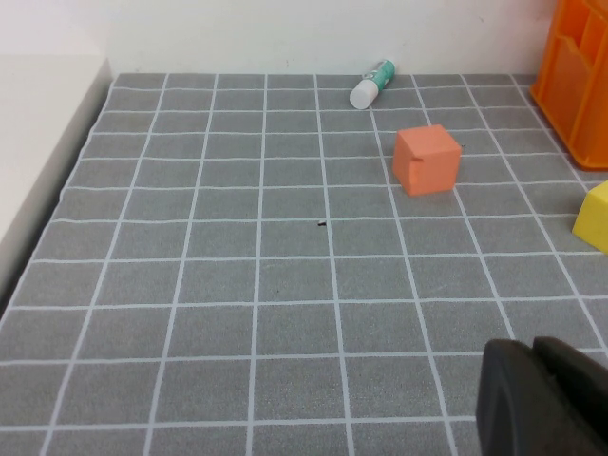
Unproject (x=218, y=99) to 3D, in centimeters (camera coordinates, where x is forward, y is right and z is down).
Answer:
(54.3, -7.8, -12.9)

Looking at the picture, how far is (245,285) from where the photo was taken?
360 mm

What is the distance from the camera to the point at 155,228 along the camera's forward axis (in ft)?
1.313

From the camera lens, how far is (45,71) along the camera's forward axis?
1.808ft

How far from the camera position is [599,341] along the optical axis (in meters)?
0.328

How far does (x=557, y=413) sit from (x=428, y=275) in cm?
29.0

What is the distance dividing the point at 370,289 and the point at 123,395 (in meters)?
0.156

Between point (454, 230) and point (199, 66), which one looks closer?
point (454, 230)

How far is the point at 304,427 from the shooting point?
0.286m

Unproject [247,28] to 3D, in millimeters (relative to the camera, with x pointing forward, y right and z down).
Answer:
(553, -51, -199)

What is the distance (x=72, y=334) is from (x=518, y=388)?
11.52 inches

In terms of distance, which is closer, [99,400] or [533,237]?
[99,400]

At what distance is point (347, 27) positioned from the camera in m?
0.553

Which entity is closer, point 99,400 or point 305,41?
point 99,400

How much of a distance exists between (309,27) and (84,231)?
0.971ft

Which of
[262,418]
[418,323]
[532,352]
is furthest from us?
[418,323]

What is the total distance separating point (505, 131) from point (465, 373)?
26.8cm

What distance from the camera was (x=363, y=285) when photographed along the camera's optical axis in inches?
14.20

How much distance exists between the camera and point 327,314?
13.44 inches

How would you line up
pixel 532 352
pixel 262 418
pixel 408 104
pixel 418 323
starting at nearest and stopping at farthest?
1. pixel 532 352
2. pixel 262 418
3. pixel 418 323
4. pixel 408 104

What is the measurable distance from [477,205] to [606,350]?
5.42 inches

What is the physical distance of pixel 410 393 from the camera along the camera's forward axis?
0.989 ft

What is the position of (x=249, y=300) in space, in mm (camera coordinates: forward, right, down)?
(350, -31, 40)
